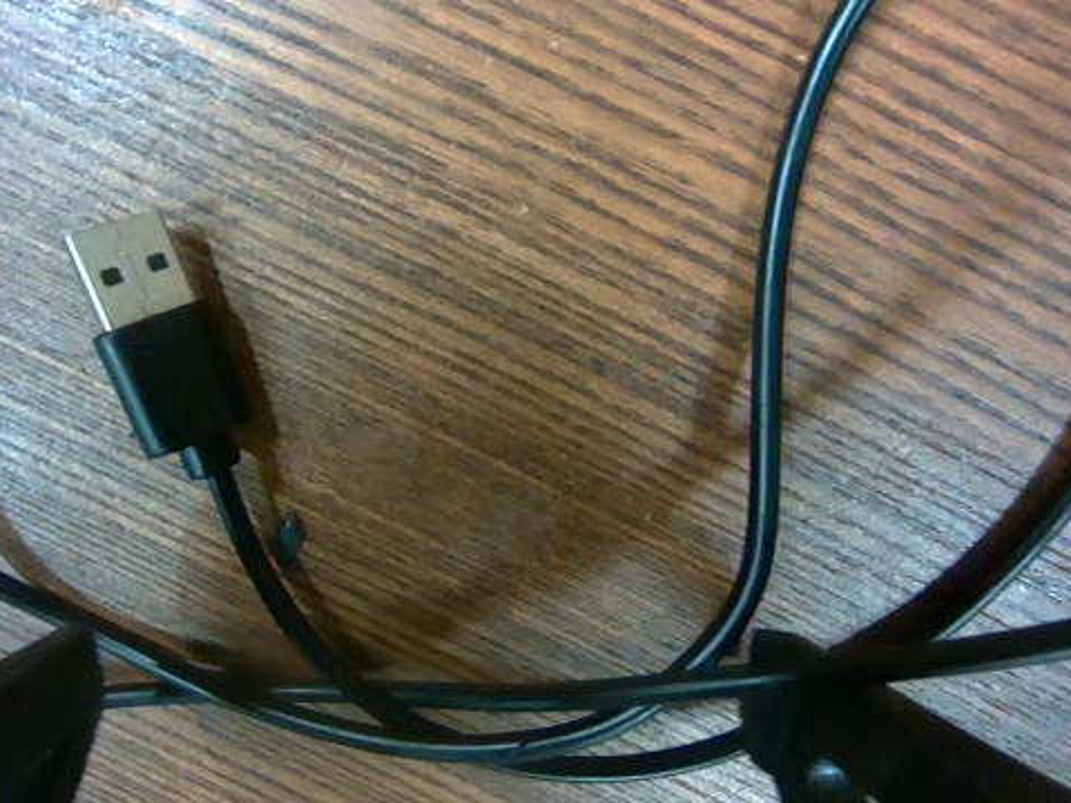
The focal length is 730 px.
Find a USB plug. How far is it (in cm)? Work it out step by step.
Location: (159, 342)
Edge pixels: (123, 219), (202, 477)
Span in pixels = sqrt((202 - 123)^2 + (477 - 219)^2) = 270 px
Real span ≈ 3.4 cm
Distance = focal length * real span / span in pixels = 730 * 3.4 / 270 = 9.2 cm
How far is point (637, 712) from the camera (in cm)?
10.1
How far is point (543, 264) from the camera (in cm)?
9.4
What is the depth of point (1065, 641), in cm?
8.8
